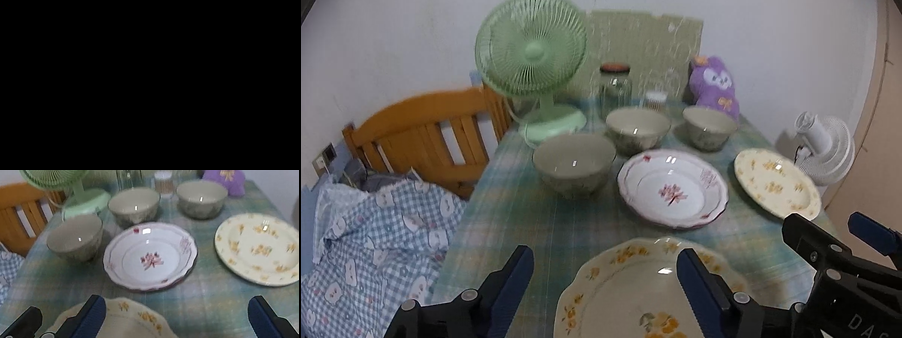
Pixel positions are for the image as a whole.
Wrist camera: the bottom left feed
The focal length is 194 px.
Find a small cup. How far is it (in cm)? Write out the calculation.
Location: (163, 183)
Endpoints: (162, 170), (165, 194)
Apparent span = sqrt((165 - 162)**2 + (194 - 170)**2) = 24 px
Physical span ~ 7.1 cm
Depth = focal length * physical span / apparent span = 194 * 7.1 / 24 = 57.4 cm
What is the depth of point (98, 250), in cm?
40.6
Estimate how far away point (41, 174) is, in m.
0.37
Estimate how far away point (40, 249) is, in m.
0.42
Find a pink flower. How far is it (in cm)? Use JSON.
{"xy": [150, 256], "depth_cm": 38.0}
